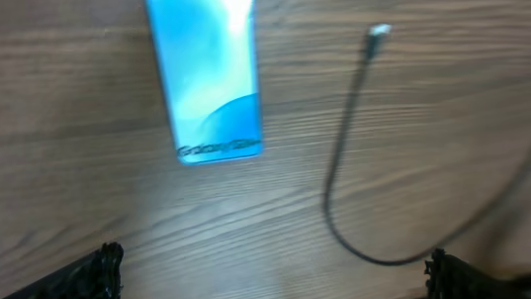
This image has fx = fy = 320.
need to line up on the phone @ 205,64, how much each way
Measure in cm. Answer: Move 5.9 centimeters left and 2.4 centimeters up.
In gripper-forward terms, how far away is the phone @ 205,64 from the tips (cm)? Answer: Roughly 18.8 centimeters ahead of the tips.
